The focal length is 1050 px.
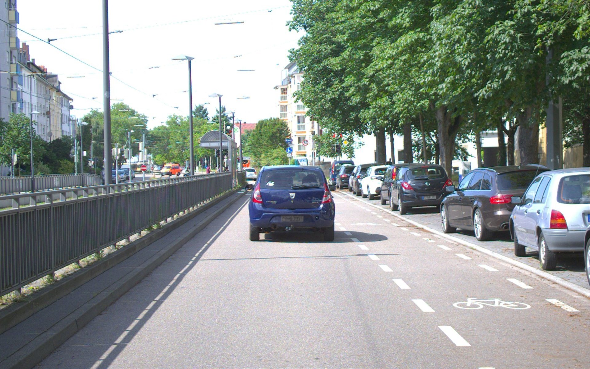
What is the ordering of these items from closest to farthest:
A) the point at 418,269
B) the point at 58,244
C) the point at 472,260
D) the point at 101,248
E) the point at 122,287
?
the point at 58,244 → the point at 122,287 → the point at 101,248 → the point at 418,269 → the point at 472,260

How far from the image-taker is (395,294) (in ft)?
40.7

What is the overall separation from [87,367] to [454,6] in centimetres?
2256

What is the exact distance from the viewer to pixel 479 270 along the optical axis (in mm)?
15005

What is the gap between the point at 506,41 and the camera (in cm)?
2437

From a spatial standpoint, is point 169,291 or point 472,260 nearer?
point 169,291

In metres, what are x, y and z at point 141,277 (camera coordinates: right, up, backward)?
(-1.89, -1.20, -13.14)

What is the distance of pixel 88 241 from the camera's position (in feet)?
42.2

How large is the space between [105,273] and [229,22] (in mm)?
34070

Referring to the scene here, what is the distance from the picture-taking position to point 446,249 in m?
19.0

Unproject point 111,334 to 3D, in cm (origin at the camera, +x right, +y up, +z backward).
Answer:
(-162, -136, -941)

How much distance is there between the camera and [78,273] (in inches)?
481

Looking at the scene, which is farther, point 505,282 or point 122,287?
point 505,282

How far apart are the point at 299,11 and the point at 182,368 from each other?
2194 inches

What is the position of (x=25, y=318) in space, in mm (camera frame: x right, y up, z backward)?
(-2313, -1182, -9107)

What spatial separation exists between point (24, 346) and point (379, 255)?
10.0 m

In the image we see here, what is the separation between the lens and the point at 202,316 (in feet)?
34.4

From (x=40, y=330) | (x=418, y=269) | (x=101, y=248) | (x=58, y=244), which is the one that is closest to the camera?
(x=40, y=330)

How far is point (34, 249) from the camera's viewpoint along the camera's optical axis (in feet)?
33.4

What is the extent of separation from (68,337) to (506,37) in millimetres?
17551

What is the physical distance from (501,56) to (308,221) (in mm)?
8608

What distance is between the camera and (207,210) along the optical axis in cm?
2962

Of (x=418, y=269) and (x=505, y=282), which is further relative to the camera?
(x=418, y=269)
